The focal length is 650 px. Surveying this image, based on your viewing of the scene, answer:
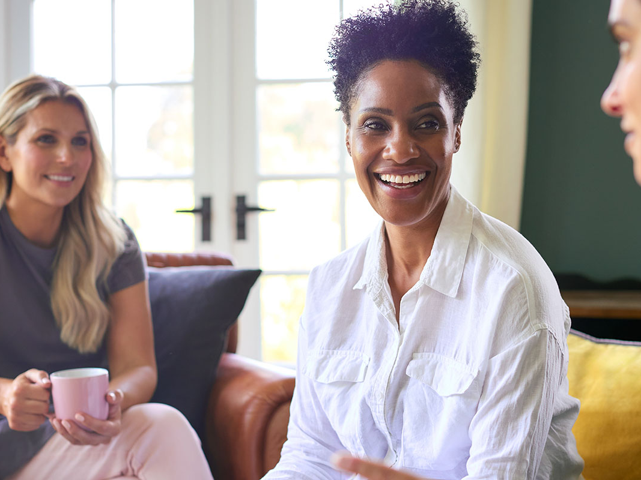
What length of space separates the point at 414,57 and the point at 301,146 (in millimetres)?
1691

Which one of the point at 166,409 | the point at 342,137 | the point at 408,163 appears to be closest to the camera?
the point at 408,163

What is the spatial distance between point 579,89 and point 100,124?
6.45ft

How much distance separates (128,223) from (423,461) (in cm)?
210

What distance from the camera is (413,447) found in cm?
107

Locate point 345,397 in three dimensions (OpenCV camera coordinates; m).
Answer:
(0.04, 0.28, 1.16)

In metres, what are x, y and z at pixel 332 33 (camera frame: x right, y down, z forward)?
(0.02, -0.40, 1.26)

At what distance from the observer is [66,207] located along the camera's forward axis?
1727 mm

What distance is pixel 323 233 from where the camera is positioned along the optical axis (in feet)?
9.02

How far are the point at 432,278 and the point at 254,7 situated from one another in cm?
201

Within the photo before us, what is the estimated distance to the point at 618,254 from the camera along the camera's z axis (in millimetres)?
2465

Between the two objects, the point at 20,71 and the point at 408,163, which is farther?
the point at 20,71

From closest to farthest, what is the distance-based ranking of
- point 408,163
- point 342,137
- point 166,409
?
point 408,163, point 166,409, point 342,137

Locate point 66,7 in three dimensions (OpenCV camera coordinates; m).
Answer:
(-1.09, -1.00, 2.84)

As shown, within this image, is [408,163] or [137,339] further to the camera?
[137,339]

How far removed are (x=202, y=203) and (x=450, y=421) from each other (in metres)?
1.91

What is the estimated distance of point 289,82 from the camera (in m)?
2.73

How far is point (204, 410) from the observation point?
1736 millimetres

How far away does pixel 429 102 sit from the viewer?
1059 mm

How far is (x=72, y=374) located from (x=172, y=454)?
28 centimetres

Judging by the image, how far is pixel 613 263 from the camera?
2.47m

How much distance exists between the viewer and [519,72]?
93.9 inches

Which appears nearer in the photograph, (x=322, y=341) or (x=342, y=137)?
(x=322, y=341)
